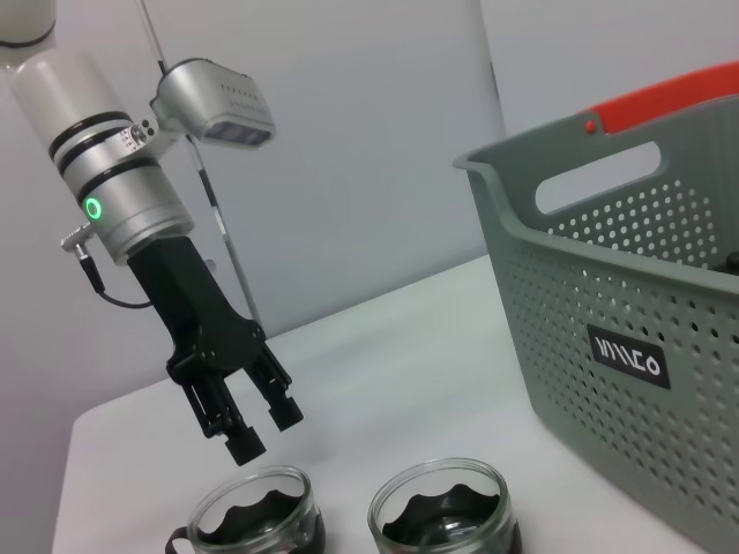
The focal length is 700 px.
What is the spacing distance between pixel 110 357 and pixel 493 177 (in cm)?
57.7

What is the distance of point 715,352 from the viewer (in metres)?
0.285

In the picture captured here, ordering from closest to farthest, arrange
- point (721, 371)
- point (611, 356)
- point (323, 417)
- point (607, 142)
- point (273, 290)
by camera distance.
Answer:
point (721, 371) → point (611, 356) → point (607, 142) → point (323, 417) → point (273, 290)

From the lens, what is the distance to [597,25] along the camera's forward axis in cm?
67.8

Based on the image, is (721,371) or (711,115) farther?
(711,115)

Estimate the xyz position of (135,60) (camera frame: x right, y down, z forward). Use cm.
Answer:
(-25.6, -23.3, 74.9)

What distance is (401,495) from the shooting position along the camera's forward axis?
395 mm

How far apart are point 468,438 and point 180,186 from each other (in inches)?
18.14

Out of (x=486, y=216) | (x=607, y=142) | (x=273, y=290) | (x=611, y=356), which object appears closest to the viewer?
(x=611, y=356)

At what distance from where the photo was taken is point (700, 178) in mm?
542

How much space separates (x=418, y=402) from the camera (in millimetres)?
586

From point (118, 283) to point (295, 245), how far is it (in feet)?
0.674

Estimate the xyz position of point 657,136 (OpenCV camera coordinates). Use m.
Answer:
(0.210, -0.107, 0.528)

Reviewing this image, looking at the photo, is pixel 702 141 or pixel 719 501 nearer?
pixel 719 501

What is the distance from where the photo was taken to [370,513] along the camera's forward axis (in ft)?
1.229

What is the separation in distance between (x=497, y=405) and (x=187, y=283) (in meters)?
0.252

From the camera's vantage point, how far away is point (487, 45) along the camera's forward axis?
853 millimetres

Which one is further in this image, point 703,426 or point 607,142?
point 607,142

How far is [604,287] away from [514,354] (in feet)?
0.935

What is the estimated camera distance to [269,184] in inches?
32.32

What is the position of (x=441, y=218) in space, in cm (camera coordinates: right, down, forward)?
(8.3, -7.9, 89.3)

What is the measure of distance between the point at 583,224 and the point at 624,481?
0.202 metres

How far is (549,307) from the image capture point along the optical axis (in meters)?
0.402
